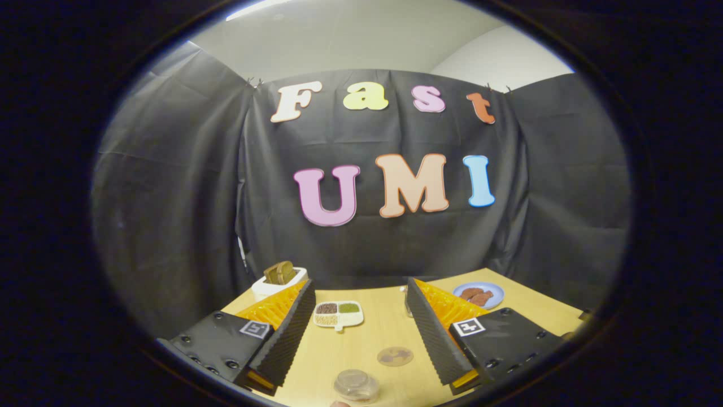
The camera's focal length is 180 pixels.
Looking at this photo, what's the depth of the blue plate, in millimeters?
442 millimeters
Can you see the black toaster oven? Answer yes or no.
No
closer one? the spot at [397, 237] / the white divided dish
The white divided dish
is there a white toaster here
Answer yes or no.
Yes
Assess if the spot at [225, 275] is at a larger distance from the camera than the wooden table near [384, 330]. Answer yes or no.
Yes
